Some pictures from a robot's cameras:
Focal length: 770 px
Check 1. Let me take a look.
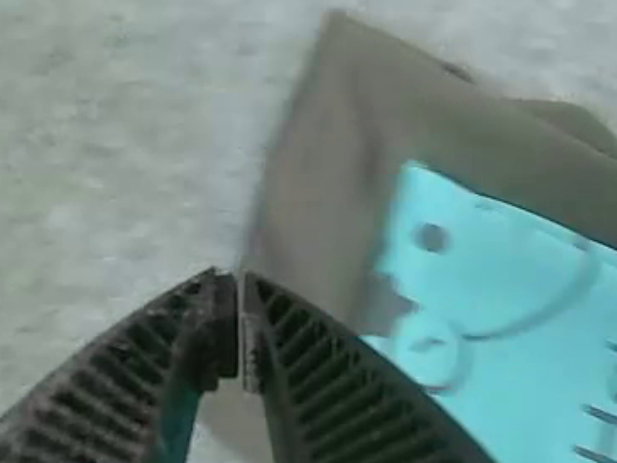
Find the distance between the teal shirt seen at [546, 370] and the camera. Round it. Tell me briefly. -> It's roughly 25 centimetres from the lens.
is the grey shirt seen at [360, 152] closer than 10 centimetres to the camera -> No
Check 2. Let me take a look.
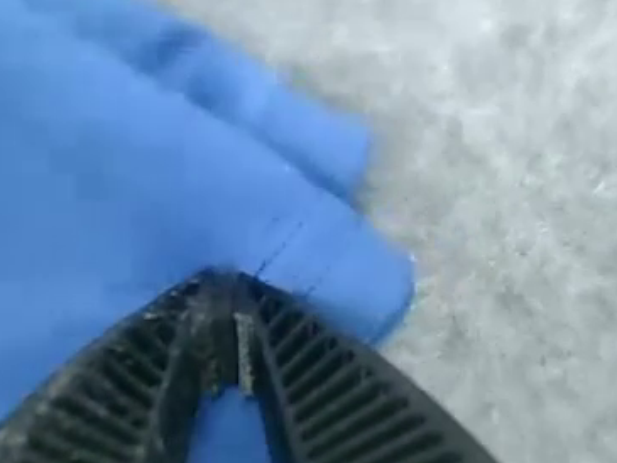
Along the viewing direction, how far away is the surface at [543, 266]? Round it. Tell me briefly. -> Close to 14 centimetres.
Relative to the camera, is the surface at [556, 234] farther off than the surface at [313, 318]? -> Yes
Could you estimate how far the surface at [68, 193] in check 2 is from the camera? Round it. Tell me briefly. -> That's 13 centimetres.
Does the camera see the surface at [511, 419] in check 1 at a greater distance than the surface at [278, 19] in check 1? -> No
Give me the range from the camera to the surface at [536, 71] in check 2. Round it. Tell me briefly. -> Maybe 14 centimetres.
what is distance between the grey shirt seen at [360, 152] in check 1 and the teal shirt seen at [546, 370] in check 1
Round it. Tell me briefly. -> It comes to 10 centimetres.
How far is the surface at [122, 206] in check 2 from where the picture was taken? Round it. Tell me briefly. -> That's 13 centimetres.
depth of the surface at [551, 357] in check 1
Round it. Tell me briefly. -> Roughly 25 centimetres from the viewpoint.
